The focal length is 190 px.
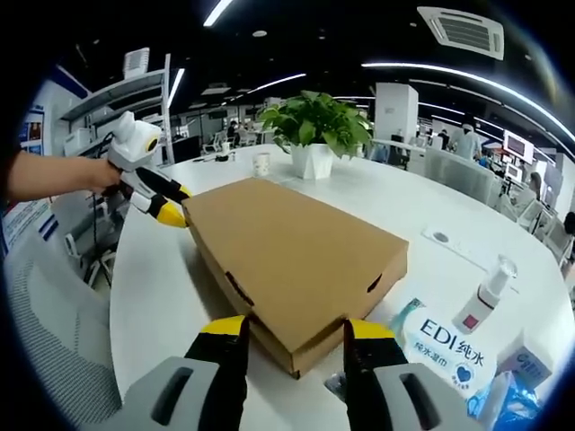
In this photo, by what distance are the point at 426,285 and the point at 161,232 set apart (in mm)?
531

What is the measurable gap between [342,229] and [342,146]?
0.458 metres

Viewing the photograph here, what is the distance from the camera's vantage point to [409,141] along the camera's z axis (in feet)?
13.088

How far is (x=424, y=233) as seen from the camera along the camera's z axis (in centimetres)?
34.9

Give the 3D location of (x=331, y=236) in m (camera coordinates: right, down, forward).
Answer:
(0.030, 0.005, 0.167)

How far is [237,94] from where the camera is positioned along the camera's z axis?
5.060m

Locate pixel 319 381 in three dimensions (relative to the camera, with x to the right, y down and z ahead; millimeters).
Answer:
(21, 141, 137)

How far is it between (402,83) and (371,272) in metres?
5.786

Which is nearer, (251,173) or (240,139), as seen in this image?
(251,173)

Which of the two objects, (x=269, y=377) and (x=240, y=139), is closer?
(x=269, y=377)

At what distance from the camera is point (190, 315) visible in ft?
0.636

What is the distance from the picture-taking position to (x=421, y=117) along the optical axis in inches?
172.41

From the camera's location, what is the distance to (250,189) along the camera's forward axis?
0.259 metres

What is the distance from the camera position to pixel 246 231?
174mm

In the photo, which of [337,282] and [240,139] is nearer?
[337,282]

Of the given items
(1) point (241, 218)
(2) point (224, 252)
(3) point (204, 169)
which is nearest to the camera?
(2) point (224, 252)

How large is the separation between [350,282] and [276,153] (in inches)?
44.93

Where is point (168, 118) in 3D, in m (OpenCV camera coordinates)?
(-1.331, -1.181, 1.370)

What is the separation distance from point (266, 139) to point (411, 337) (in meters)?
5.915

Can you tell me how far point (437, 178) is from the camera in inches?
31.64

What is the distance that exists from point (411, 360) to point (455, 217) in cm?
52.6

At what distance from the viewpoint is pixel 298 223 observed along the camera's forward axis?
0.608 feet

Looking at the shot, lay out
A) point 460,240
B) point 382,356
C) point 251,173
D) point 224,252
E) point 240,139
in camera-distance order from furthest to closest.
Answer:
point 240,139
point 251,173
point 460,240
point 224,252
point 382,356
